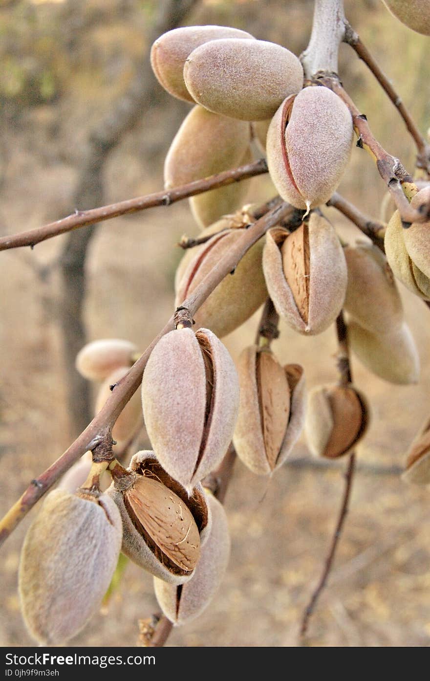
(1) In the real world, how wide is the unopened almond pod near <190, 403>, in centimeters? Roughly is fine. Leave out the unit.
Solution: 2
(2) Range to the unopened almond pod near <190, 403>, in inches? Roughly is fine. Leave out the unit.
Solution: 8
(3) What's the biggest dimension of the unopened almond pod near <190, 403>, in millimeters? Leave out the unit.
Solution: 37
